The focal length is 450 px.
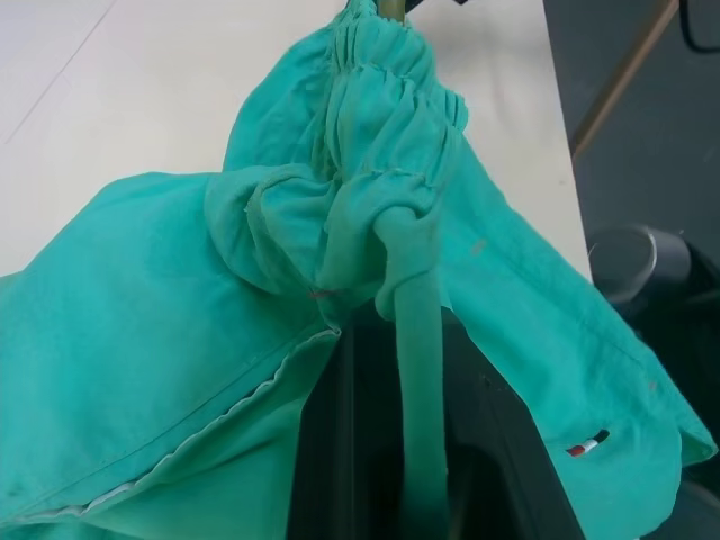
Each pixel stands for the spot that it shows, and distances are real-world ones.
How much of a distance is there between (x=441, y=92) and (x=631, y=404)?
10.7cm

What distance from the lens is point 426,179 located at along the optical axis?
0.08 metres

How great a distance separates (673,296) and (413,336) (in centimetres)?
40.7

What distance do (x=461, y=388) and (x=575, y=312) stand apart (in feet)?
0.29

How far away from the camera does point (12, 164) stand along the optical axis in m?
0.27

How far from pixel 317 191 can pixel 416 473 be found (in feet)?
0.21

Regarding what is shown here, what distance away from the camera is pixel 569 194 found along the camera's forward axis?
286mm

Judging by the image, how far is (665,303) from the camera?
0.38m

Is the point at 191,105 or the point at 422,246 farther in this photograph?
the point at 191,105

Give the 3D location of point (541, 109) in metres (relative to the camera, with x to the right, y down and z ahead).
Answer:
(0.133, -0.120, 0.325)

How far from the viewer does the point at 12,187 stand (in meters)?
0.26

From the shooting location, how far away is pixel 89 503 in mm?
115

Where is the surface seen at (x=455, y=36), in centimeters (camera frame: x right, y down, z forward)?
(7.7, -19.4, 36.1)

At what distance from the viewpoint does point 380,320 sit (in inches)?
2.77

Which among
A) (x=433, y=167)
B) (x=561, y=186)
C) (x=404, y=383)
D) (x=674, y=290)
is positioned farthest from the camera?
(x=674, y=290)

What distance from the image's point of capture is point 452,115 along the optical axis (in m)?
0.10

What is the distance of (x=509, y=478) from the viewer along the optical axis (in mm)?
57

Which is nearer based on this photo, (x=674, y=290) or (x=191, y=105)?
(x=191, y=105)

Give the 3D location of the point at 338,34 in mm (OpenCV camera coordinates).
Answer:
(-6, -61, 112)

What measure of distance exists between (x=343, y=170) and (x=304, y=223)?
0.050 feet

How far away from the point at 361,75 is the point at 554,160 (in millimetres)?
244

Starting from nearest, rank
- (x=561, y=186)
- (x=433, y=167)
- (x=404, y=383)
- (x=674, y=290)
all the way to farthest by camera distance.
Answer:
(x=404, y=383), (x=433, y=167), (x=561, y=186), (x=674, y=290)

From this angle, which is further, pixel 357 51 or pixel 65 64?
pixel 65 64
